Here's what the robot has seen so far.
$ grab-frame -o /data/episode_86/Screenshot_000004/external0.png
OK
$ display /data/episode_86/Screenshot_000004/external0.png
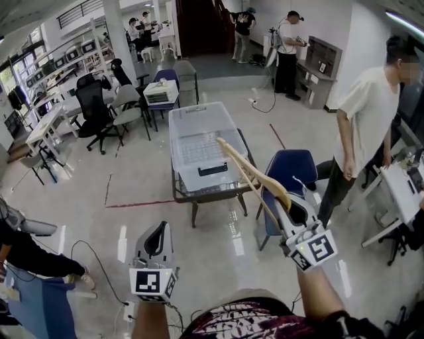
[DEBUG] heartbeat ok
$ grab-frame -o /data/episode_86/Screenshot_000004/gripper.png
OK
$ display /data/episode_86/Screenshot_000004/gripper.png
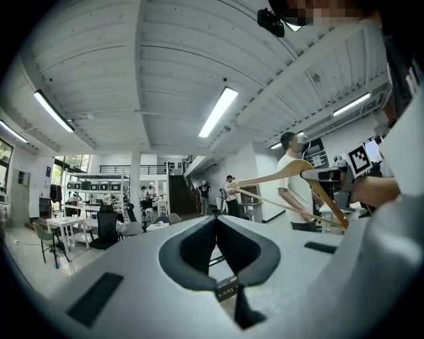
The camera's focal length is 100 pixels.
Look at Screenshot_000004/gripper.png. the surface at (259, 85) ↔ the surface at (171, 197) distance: 4.88 meters.
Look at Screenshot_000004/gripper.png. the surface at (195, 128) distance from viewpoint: 2.35 meters.
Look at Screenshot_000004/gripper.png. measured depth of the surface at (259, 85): 1.29 meters.
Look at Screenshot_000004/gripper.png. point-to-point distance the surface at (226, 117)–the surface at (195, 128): 0.80 meters.
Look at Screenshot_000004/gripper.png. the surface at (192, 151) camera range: 3.27 meters.
